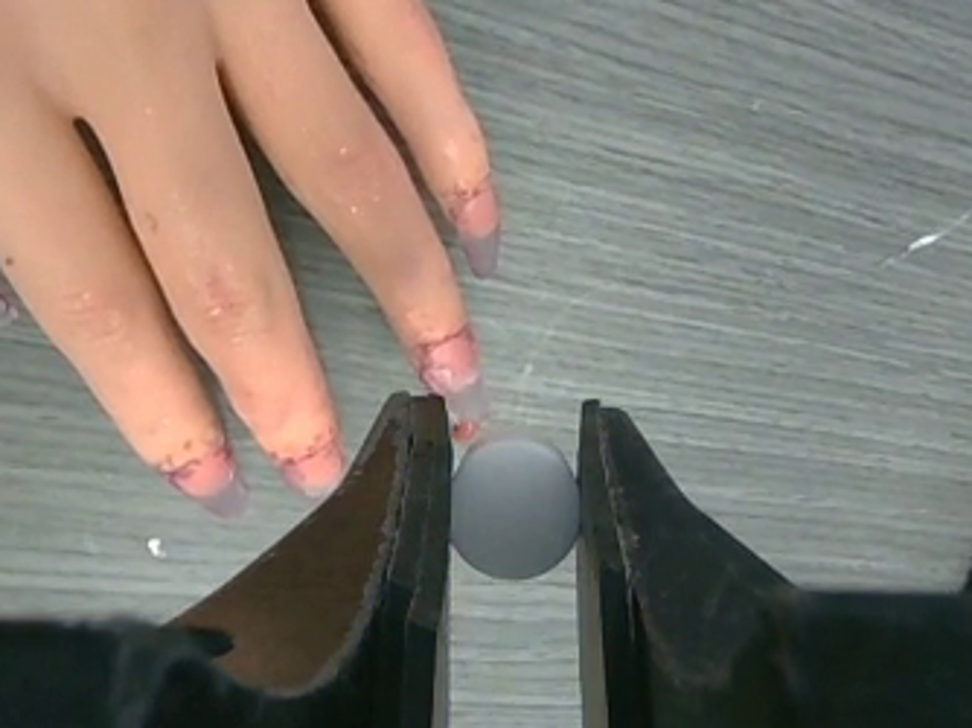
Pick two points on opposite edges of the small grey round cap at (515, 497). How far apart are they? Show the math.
Actual size ~ 1.6 cm
Edge pixels: (515, 438), (515, 578)
Apparent size = 578 - 438 = 140 px
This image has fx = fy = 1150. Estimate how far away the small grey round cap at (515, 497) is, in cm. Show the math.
Depth = focal length * actual size / apparent size = 1150 * 1.6 / 140 = 13.1 cm
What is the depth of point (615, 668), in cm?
7.3
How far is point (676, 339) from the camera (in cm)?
22.1
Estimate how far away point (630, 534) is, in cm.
9.7
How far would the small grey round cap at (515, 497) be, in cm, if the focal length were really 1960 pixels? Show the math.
Depth = focal length * actual size / apparent size = 1960 * 1.6 / 140 = 22.4 cm
